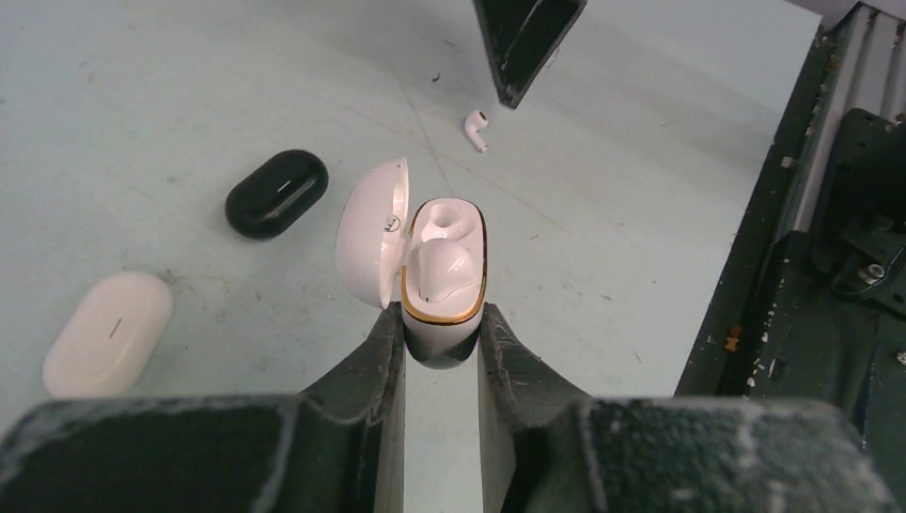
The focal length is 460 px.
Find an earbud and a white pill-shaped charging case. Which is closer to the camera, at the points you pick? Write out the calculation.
Earbud: pixel (477, 120), depth ≈ 34.0 cm
White pill-shaped charging case: pixel (432, 250), depth ≈ 11.8 cm
Comparison: 11.8 < 34.0
Closer: white pill-shaped charging case
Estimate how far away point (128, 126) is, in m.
0.305
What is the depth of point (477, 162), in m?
0.324
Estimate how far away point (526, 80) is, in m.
0.294
